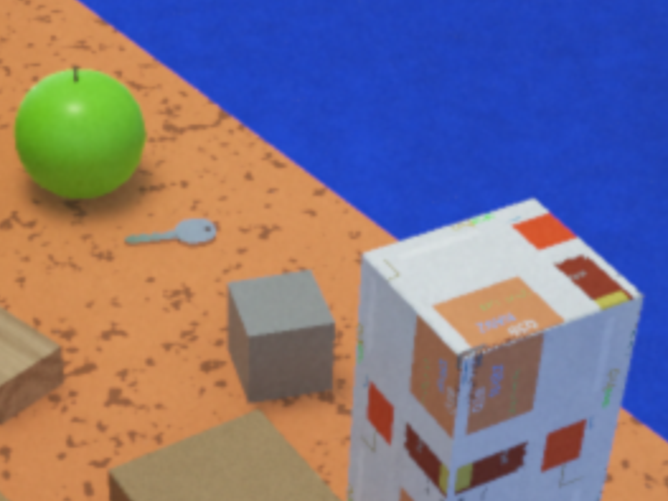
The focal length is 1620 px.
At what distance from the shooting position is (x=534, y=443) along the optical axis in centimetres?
59.3

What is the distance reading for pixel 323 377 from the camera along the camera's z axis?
825 millimetres

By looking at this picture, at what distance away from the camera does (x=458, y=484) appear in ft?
1.91

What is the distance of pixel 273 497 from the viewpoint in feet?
2.42

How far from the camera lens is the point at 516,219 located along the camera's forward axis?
0.61m

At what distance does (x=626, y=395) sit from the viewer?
2.17 metres

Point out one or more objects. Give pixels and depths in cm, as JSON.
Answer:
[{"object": "cube", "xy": [280, 336], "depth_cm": 80.1}, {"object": "key", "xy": [181, 235], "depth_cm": 92.8}]

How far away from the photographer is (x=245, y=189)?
0.97 m
